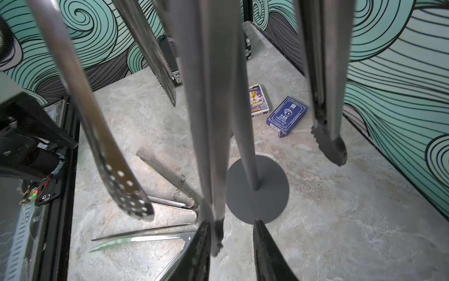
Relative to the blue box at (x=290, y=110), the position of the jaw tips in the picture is lower.
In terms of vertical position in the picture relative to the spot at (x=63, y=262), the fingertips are further up.
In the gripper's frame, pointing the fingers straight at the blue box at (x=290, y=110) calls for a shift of 15.9 cm right and 3.4 cm down.
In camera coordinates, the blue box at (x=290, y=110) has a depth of 41.3 cm.
